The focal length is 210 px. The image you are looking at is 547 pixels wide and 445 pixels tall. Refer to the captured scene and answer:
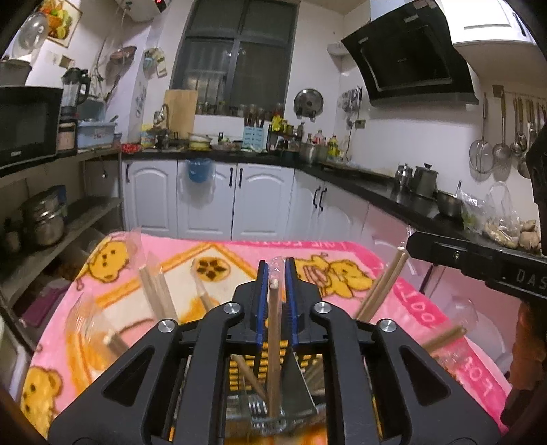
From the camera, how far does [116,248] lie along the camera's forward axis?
411 mm

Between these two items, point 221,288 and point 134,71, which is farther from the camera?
point 134,71

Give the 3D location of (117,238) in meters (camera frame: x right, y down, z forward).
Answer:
(-0.411, 0.054, 0.445)

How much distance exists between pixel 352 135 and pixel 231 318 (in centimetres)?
192.0

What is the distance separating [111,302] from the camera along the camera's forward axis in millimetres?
272

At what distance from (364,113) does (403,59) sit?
0.714m

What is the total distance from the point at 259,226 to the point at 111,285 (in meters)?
1.292

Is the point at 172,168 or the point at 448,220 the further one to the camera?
the point at 172,168

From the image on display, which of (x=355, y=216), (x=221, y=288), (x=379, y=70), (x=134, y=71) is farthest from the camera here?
(x=134, y=71)

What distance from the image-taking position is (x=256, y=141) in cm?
183.9

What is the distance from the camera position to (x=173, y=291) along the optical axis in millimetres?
347

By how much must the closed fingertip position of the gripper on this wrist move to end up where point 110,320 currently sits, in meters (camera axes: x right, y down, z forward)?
(-0.264, 0.133, 0.105)

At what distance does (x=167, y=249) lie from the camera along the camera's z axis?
47.7 centimetres

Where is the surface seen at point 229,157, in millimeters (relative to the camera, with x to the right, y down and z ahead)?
(-292, -401, 1347)

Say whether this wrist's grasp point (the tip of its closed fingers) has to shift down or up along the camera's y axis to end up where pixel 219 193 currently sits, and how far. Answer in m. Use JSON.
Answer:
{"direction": "up", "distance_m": 0.202}

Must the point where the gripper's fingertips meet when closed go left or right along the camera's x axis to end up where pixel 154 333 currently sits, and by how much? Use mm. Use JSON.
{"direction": "left", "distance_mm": 42}

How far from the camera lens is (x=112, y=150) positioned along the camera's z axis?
3.230 ft

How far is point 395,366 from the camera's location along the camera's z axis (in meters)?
0.044

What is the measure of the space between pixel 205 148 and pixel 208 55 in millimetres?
1117

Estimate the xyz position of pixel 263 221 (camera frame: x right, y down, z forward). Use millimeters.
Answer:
(-74, 30, 1571)

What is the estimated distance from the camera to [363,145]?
1532 millimetres

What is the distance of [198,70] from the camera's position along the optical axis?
1630mm

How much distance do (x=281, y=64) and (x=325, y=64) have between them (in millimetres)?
459

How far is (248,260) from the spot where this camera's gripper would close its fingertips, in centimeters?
37.5

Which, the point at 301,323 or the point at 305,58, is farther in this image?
the point at 305,58

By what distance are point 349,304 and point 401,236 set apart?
1.091 feet

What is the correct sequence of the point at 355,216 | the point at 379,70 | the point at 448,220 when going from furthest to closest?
the point at 379,70, the point at 355,216, the point at 448,220
